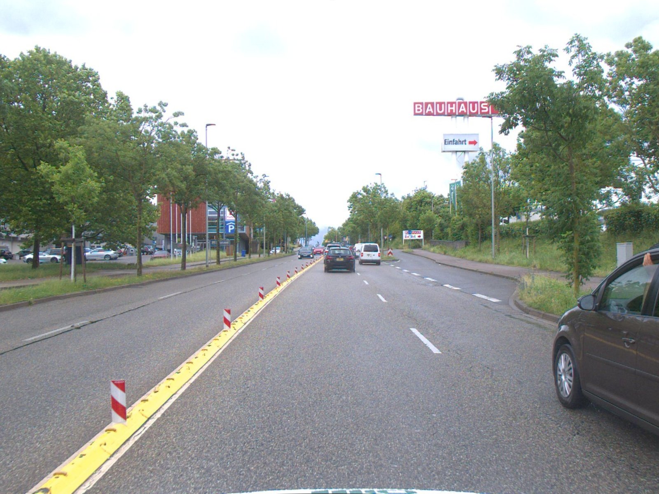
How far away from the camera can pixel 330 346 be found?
10.2 meters

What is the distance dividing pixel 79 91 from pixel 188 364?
36050 mm

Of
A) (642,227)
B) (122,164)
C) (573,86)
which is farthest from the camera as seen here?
(642,227)

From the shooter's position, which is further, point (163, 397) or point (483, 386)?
point (483, 386)

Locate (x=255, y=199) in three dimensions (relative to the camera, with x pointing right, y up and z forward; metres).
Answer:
(-7.08, 4.36, 63.28)

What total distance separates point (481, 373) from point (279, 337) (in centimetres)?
404

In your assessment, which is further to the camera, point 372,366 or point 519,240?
point 519,240

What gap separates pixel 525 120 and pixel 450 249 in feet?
211

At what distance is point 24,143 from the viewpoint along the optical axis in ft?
130

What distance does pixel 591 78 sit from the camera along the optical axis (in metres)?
14.4

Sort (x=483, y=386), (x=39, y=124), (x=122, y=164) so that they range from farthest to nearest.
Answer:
(x=39, y=124) > (x=122, y=164) > (x=483, y=386)

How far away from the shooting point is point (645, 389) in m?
5.00

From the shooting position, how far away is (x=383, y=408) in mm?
6351

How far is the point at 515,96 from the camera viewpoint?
49.2ft

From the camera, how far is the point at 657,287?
537cm

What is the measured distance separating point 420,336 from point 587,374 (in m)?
5.38

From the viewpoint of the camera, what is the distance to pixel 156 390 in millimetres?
6944

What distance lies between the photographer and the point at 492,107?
50.2ft

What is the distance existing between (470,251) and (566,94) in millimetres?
48271

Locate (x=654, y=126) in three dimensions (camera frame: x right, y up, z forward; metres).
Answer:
(13.43, 4.74, 27.43)

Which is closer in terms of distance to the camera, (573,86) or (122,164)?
(573,86)

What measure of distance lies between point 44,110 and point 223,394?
41904 millimetres

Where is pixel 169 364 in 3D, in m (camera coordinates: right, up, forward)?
(-2.09, -1.47, 8.72)
